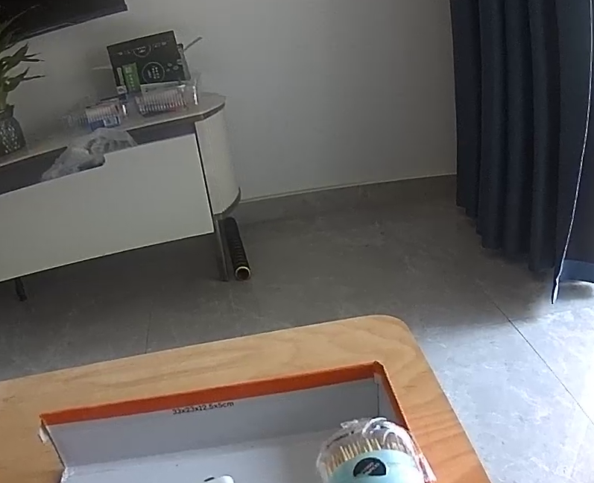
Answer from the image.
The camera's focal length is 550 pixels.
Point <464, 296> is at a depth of 1.19 metres.
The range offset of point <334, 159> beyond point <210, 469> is 1.33 metres.
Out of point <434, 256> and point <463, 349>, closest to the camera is point <463, 349>.
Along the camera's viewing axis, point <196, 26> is 1.42 metres out.
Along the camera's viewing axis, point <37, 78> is 1.38 metres out.
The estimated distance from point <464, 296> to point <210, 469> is 0.98 metres.
